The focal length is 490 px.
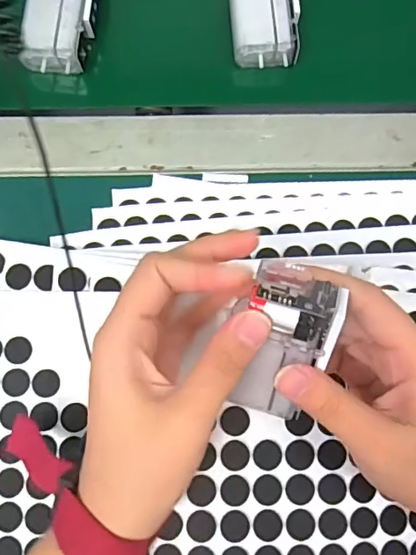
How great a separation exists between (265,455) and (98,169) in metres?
0.196

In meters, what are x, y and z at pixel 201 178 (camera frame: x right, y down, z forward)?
(-0.004, -0.062, 0.310)

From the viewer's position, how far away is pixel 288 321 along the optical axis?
189mm

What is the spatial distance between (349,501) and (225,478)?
0.215 feet

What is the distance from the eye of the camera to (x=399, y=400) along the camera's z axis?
201 millimetres

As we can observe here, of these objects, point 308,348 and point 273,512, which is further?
point 273,512

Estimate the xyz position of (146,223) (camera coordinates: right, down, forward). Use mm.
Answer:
(-37, -32, 299)

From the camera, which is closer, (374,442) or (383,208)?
(374,442)

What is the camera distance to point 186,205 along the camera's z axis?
0.995 feet

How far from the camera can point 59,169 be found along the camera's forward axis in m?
0.307

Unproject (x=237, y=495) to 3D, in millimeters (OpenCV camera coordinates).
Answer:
(15, 110, 248)

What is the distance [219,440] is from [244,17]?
262 millimetres

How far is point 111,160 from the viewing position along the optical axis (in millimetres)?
313

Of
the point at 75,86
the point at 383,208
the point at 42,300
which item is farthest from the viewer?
the point at 75,86

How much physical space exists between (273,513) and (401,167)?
22.3 cm

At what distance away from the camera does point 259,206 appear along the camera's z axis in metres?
0.303

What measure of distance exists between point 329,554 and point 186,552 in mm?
72

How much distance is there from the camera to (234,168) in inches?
12.38

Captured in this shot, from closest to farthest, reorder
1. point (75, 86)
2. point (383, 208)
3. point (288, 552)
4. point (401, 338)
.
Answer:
point (401, 338), point (288, 552), point (383, 208), point (75, 86)

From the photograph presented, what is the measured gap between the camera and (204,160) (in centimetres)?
31.5

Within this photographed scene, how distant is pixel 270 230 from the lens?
0.973 feet

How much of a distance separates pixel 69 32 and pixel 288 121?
150 millimetres

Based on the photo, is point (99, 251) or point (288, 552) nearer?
point (288, 552)
